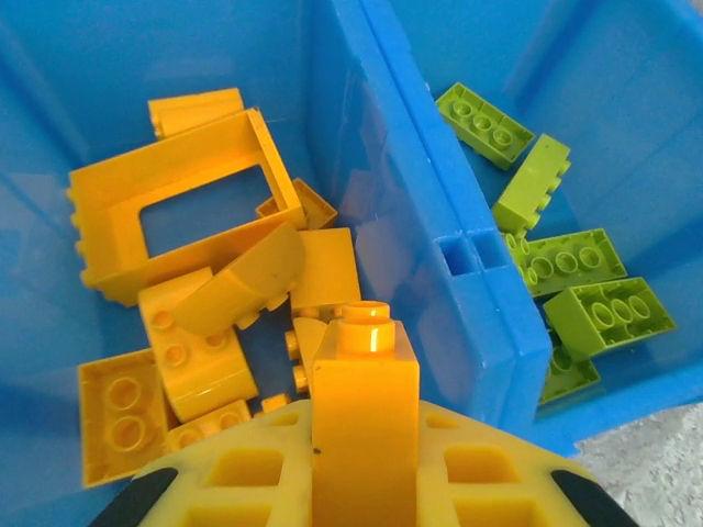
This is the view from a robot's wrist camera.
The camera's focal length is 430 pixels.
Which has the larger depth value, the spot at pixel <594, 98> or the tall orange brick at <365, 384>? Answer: the spot at pixel <594, 98>
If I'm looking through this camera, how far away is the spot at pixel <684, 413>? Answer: 9.0 in
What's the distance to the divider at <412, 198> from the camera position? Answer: 5.1 in
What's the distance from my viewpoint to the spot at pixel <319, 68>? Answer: 8.0 in
